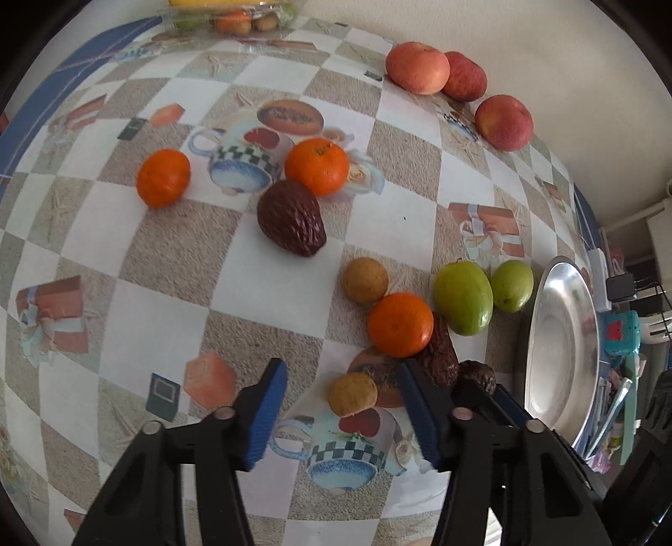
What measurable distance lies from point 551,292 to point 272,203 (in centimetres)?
29.6

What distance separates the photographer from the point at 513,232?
8.24 inches

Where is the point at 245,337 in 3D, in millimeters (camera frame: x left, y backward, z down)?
(50, -130, 23)

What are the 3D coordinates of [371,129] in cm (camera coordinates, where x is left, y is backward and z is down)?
(-2.6, -17.9, -13.6)

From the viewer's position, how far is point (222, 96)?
0.147 metres

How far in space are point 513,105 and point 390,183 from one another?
21.8 centimetres

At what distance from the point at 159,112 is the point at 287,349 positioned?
0.211m

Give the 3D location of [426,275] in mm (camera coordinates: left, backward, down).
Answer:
(-60, -173, -14)

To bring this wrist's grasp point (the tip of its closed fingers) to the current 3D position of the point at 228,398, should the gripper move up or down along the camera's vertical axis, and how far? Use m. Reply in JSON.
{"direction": "down", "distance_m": 0.020}

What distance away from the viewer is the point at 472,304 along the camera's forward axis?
5.60 inches

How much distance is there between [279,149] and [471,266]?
0.150 metres

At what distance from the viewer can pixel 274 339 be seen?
0.442 feet

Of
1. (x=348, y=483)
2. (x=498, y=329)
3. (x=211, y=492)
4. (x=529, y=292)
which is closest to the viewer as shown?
(x=211, y=492)

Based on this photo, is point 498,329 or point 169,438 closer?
point 169,438

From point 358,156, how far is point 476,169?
0.418ft

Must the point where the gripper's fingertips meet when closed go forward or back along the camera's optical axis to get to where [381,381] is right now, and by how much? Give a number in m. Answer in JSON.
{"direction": "forward", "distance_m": 0.019}

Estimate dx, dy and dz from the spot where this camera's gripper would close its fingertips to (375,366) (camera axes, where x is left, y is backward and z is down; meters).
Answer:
(-0.021, -0.019, 0.008)

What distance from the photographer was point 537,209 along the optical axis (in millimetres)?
234

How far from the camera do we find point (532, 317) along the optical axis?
16.0 centimetres

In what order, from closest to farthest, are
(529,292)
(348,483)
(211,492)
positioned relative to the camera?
1. (211,492)
2. (348,483)
3. (529,292)

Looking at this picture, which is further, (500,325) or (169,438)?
(500,325)

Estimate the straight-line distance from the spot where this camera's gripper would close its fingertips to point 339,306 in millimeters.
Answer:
34

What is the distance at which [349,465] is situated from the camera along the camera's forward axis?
0.433 feet

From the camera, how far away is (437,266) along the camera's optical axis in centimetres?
17.8

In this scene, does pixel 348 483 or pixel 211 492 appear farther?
pixel 348 483

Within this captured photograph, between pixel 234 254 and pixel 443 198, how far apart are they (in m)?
0.163

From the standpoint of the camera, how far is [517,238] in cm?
21.1
